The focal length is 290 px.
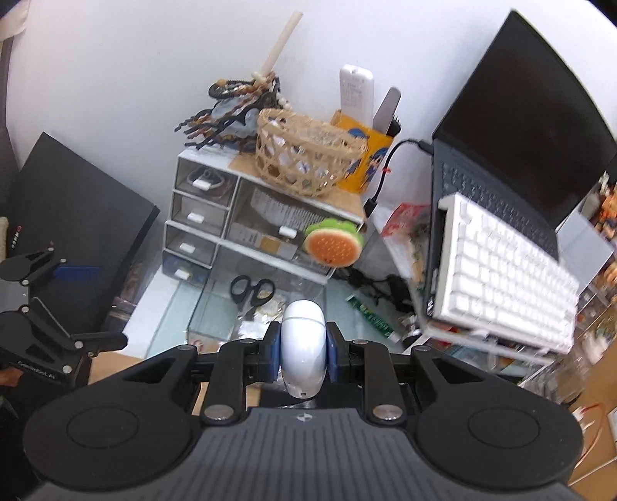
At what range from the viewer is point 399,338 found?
45.9 cm

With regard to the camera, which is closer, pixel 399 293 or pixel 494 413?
pixel 494 413

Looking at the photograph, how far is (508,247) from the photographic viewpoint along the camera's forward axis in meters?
0.280

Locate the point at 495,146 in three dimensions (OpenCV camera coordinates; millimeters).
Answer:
(277, -167, 326)

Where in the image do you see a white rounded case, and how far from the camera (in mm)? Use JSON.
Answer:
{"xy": [303, 347], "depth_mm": 110}

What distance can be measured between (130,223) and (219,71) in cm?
28.2

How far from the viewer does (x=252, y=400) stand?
0.994ft

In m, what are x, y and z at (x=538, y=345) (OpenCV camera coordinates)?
(0.339, 0.122, 0.298)

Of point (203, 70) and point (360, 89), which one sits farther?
point (203, 70)

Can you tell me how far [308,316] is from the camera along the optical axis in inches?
4.87

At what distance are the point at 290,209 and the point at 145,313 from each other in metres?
0.229

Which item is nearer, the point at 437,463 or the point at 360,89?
the point at 437,463

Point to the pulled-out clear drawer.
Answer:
[216,308]

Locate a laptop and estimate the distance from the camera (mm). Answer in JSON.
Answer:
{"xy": [521, 154], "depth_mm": 323}

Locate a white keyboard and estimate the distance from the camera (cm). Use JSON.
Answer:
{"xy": [501, 270], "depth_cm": 27.3}

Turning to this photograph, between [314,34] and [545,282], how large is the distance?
48.4 centimetres

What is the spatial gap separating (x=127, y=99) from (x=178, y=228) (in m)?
0.280

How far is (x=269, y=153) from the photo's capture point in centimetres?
27.1

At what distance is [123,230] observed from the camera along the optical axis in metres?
0.406

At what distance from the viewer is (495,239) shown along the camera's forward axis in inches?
10.87

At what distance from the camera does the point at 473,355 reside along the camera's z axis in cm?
49.2
